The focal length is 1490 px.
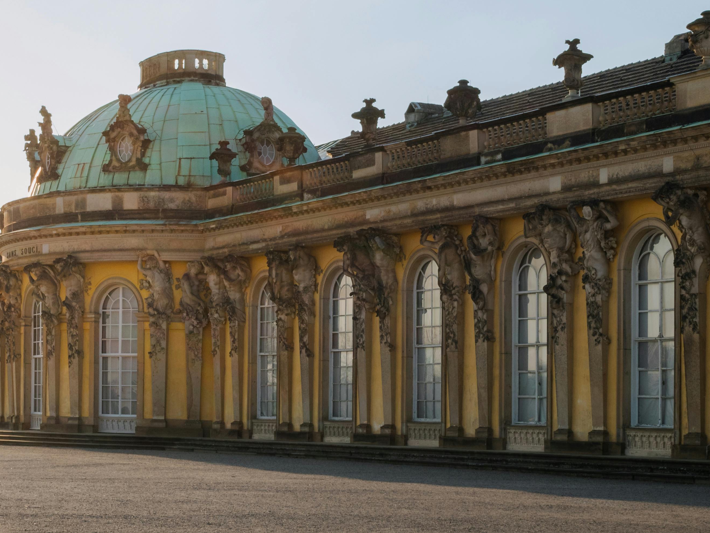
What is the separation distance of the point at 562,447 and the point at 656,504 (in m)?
12.2

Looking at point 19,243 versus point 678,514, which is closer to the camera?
point 678,514

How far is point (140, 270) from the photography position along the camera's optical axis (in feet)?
154

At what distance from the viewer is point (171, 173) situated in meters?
48.9

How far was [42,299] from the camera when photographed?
48828mm

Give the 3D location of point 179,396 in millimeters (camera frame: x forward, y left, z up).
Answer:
(47191, 5556, -4116)

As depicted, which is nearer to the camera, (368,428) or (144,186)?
(368,428)

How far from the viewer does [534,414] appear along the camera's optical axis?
34.1 m

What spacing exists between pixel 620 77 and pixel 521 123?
4.41 metres

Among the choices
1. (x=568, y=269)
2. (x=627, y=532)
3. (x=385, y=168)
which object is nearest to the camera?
(x=627, y=532)

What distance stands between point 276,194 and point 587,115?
13.6 meters

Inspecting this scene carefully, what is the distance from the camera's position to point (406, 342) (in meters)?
38.1

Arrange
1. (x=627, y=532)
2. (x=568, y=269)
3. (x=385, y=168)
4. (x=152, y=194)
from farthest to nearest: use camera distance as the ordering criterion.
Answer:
(x=152, y=194)
(x=385, y=168)
(x=568, y=269)
(x=627, y=532)

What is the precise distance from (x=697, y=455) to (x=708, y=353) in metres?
1.97

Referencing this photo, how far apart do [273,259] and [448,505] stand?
23.0 meters

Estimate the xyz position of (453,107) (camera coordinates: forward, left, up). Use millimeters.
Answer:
(39196, -2553, 4153)

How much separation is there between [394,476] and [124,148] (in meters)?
23.7

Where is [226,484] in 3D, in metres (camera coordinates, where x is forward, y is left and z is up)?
(24.32, 2.09, -3.54)

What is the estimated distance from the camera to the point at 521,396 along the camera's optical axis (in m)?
34.6

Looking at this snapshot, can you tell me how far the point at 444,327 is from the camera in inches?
1421

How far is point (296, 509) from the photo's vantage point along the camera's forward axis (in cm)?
1905

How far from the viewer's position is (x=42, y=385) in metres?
50.6
